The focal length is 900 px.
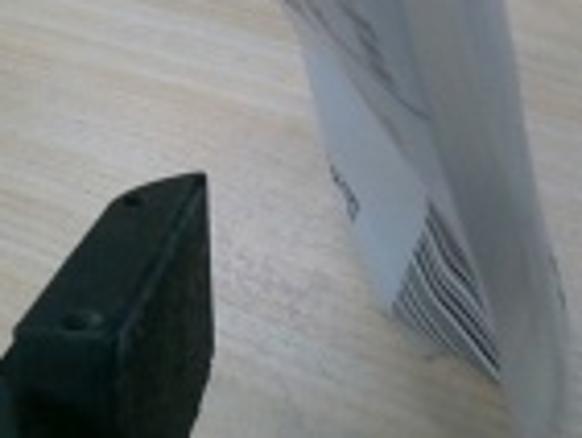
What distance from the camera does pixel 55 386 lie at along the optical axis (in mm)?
72

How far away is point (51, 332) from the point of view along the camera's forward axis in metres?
0.071

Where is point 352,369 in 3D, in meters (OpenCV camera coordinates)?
(0.011, 0.026, 0.155)

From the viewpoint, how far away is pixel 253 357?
0.527 feet

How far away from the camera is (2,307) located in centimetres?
17.8

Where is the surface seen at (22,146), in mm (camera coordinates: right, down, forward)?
(-59, -16, 202)

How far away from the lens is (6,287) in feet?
0.593

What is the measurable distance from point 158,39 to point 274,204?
0.060 meters

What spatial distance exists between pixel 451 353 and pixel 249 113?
72 mm

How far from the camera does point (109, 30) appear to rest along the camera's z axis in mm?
220

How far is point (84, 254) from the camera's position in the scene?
0.085 meters

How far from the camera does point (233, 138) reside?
191mm
